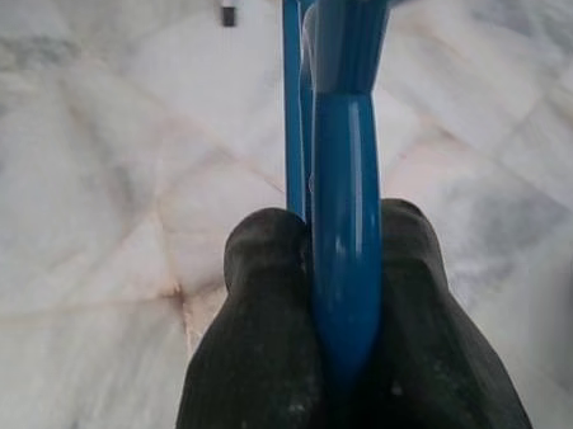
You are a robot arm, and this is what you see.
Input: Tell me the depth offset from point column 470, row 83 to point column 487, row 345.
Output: -30.9 inches
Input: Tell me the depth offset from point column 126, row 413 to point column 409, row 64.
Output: 8.1 inches
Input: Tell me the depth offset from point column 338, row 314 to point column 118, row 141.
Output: 28.7 inches
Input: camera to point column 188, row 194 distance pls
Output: 29.7 inches
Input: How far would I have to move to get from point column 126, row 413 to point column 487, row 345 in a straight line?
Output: 26.5 inches
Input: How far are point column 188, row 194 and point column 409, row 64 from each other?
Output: 16.7 inches
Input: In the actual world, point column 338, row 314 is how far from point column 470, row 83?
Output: 34.2 inches
